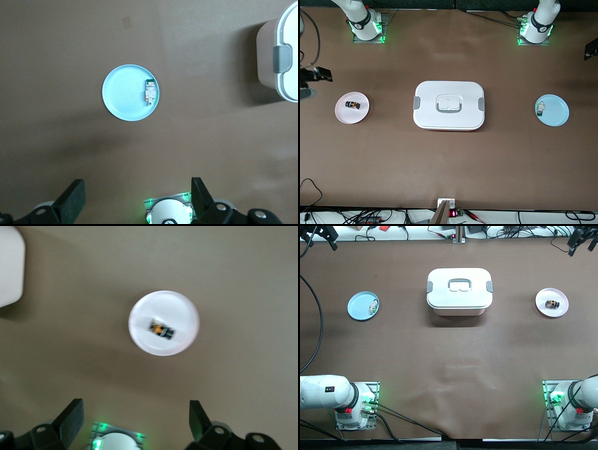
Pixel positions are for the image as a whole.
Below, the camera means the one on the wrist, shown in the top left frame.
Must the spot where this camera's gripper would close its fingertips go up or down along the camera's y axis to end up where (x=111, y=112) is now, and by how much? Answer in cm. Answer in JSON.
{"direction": "up", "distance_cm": 7.0}

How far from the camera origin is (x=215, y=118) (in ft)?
2.05

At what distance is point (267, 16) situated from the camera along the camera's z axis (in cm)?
53.8

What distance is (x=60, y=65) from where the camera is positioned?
574 mm

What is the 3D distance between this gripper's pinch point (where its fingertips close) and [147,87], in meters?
0.43

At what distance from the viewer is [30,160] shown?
0.67 metres

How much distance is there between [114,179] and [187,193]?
11.35 inches

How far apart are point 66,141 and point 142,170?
296mm

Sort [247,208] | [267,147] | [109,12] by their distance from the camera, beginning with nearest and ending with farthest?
[109,12] → [267,147] → [247,208]

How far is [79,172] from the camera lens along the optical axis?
68.2cm

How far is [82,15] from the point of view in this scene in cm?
53.5

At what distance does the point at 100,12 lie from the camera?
533 mm

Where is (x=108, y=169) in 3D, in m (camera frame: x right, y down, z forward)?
(-0.159, 0.209, 0.679)

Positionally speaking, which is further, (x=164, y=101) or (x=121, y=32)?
(x=164, y=101)

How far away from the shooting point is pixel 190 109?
0.62 metres

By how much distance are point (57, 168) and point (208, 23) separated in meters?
0.72

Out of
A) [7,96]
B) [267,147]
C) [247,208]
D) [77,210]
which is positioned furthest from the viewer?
[247,208]

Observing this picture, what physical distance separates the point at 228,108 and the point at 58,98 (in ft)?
1.89

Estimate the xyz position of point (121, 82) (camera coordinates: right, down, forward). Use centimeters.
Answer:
(-9.4, -10.1, 58.7)

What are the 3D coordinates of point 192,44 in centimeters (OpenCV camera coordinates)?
(13.1, -21.4, 55.9)

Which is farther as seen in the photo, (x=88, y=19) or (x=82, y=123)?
(x=82, y=123)

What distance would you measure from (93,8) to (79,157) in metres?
0.50

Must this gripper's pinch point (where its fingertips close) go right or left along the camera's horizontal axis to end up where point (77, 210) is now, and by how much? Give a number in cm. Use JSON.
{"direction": "left", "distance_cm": 4.5}

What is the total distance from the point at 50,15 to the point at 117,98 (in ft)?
1.04

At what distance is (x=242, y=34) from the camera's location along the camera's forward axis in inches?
21.70

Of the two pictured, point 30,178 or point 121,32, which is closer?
point 121,32

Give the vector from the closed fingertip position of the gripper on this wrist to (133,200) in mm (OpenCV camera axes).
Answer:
(-56, 283, 554)
